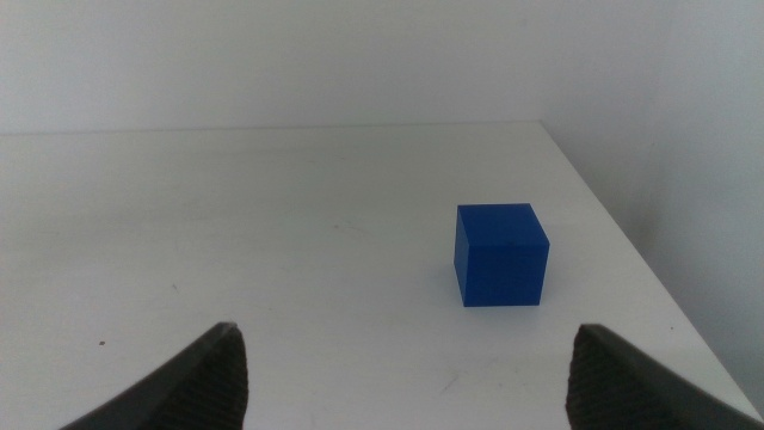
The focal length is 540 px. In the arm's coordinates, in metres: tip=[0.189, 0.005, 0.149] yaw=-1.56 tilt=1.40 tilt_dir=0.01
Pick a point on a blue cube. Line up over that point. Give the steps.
Blue cube: at (500, 255)
Spot straight below the gripper: below the image
Offset right in the image ~ 0.069 m
Offset up in the image ~ 0.196 m
Image right, in the arm's axes = (cos(yaw), sin(yaw)) = (cos(-1.56), sin(-1.56)) = (0.011, -1.000)
Image up, in the arm's axes = (-sin(yaw), cos(yaw)) = (1.000, 0.011)
Move = offset right * image right + offset up * image up = 0.069 * (0.011, -1.000) + 0.196 * (1.000, 0.011) = (0.197, -0.067) m
Goal = tip + move = (0.189, 0.005) + (0.197, -0.067) = (0.386, -0.062) m
Length of the move = sqrt(0.197**2 + (-0.067)**2) = 0.208 m
Already lined up (within 0.02 m)? 0.208 >= 0.02, so no
